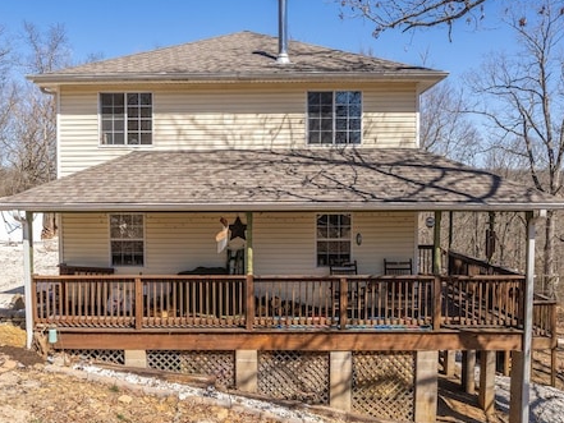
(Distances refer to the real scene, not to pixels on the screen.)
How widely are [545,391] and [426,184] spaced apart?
5.63m

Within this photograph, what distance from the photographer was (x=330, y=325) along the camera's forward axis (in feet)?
29.4

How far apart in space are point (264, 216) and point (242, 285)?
7.66 ft

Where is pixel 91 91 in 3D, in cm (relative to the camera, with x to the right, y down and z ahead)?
(-474, -299, 1143)

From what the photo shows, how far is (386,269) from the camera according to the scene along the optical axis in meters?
11.4

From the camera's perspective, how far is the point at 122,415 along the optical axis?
7055 mm

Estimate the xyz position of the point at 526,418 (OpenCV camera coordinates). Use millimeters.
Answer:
(4414, 3752, 8685)

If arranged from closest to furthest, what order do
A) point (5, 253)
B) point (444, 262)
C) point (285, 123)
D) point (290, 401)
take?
point (290, 401) < point (285, 123) < point (444, 262) < point (5, 253)

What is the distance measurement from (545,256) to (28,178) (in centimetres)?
2954

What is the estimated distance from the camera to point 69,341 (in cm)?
874

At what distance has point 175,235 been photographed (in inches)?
441

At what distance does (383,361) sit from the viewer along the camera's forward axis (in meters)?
9.28

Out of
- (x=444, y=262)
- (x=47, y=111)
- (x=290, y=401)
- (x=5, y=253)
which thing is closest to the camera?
(x=290, y=401)

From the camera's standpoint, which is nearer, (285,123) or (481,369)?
(481,369)

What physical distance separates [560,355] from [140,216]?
12660 millimetres

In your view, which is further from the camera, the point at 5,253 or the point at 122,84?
the point at 5,253

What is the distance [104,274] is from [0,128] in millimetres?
30522

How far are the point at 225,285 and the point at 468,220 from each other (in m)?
24.1

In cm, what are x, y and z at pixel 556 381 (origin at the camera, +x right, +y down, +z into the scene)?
(670, 416, 1175)

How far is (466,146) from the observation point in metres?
30.9

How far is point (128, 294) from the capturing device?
9.87 meters

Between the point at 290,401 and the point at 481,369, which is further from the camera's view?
the point at 481,369

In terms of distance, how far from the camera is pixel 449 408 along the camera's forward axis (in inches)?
402
